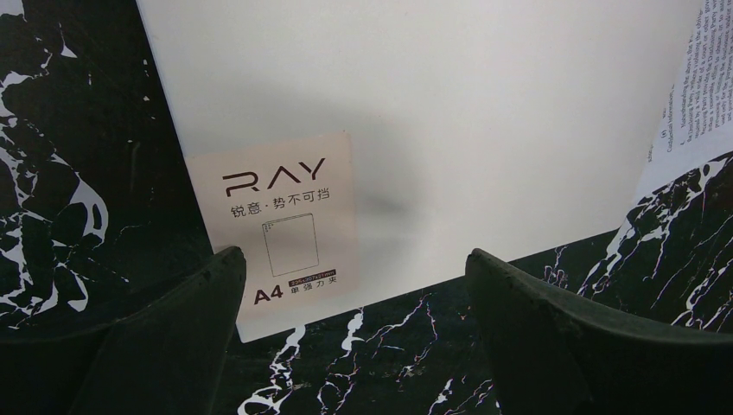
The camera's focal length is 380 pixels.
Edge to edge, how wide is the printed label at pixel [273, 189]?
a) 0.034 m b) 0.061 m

b

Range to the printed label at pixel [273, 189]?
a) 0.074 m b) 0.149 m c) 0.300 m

b

